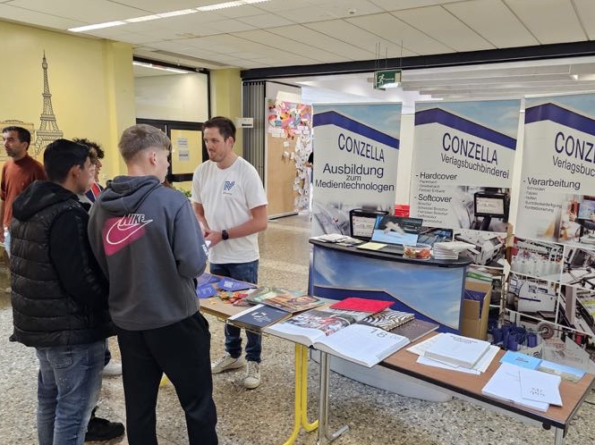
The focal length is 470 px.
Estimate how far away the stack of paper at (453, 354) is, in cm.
178.0
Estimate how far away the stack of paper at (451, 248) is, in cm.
284.0
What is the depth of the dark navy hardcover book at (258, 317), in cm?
212.9
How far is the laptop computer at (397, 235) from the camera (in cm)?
313.9
